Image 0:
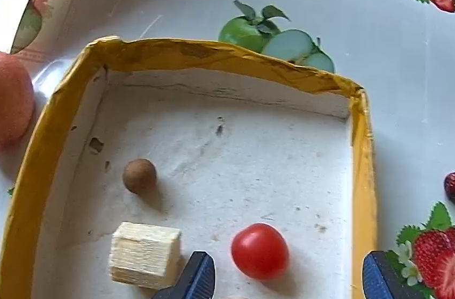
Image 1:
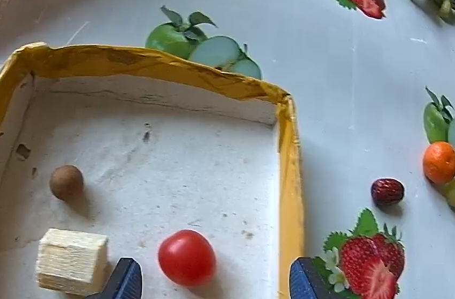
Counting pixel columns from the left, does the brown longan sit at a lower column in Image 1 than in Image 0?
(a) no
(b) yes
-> b
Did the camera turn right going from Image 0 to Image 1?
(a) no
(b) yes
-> b
